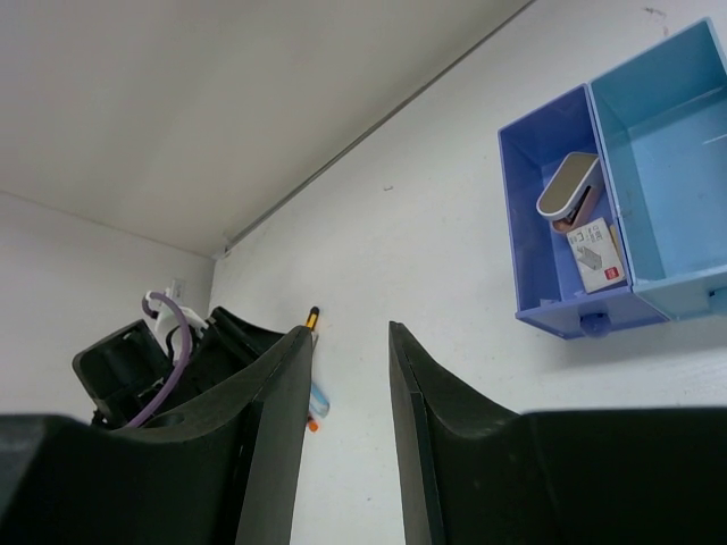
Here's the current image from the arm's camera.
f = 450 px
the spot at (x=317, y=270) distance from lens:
25.6 in
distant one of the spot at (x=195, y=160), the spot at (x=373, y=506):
the spot at (x=195, y=160)
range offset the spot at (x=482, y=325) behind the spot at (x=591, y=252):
3.0 in
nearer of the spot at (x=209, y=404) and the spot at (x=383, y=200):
the spot at (x=209, y=404)
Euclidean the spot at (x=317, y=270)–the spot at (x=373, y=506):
12.8 in
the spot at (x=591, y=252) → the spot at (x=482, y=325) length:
4.6 in
